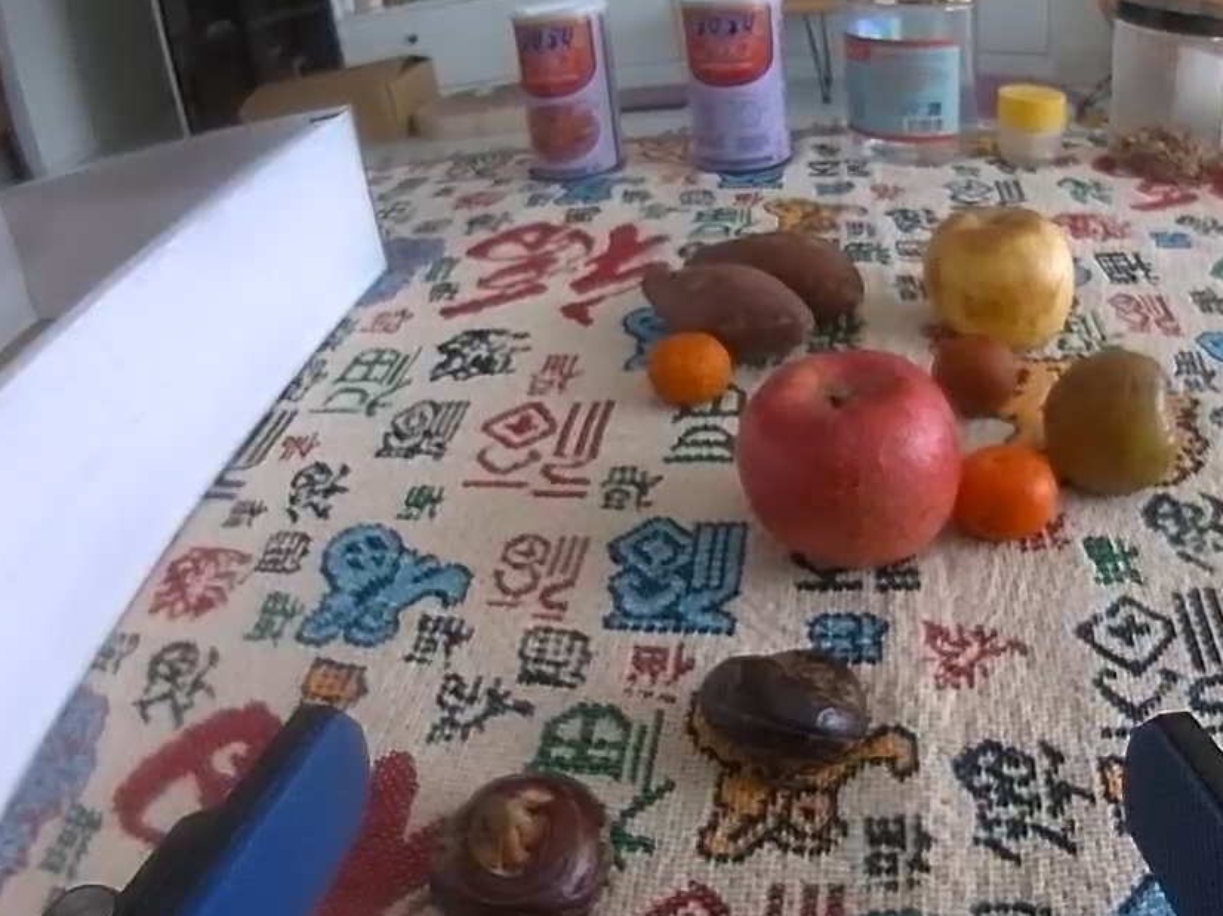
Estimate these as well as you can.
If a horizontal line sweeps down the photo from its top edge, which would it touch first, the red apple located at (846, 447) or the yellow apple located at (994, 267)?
The yellow apple
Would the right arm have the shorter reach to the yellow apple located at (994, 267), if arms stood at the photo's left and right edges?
Yes
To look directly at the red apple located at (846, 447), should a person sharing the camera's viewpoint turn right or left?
Right
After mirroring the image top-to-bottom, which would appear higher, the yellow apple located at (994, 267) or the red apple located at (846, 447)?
The red apple
